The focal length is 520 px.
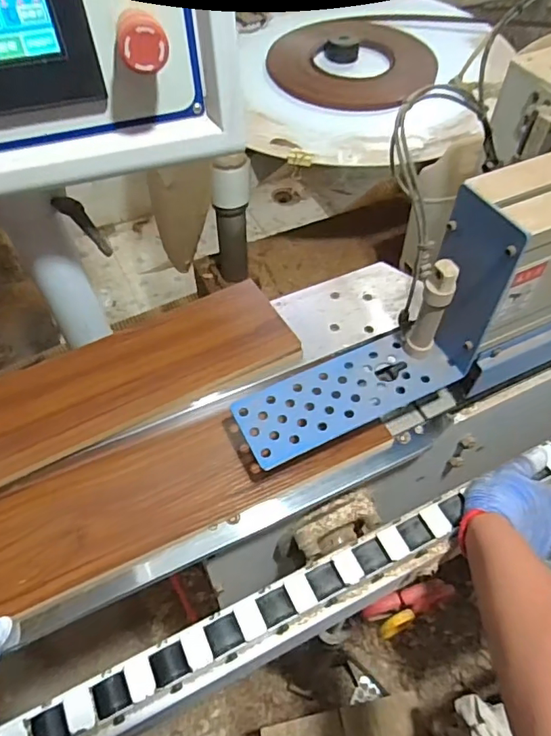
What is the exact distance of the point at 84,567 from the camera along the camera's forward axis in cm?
48.2

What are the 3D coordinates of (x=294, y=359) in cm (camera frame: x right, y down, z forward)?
(2.1, -1.0, 59.1)

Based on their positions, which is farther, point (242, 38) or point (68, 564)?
point (242, 38)

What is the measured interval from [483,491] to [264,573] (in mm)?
301

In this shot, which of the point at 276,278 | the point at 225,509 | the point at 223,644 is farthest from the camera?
the point at 276,278

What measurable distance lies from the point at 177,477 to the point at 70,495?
104 mm

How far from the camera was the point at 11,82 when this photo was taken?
0.392m

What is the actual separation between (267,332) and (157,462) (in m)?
0.187

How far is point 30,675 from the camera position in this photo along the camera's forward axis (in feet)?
3.989

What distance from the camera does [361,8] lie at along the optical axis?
1.210 m

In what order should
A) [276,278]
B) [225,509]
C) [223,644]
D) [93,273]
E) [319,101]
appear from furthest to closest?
[93,273] → [276,278] → [319,101] → [225,509] → [223,644]

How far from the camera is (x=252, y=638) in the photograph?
1.479 feet

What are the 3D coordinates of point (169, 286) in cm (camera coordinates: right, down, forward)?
(-41.4, -31.9, 204.7)

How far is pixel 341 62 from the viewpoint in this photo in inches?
42.98

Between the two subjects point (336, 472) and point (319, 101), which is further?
point (319, 101)

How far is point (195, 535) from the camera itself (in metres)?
0.507

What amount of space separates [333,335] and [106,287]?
1.576m

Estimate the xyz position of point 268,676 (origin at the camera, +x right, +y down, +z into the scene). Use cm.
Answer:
(-1.7, 72.4, 123.3)

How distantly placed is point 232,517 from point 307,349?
211 millimetres

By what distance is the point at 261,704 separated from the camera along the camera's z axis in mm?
1210

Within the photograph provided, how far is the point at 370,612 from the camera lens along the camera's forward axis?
0.591 meters

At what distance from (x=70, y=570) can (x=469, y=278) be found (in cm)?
44.8

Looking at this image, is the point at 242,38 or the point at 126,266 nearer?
the point at 242,38
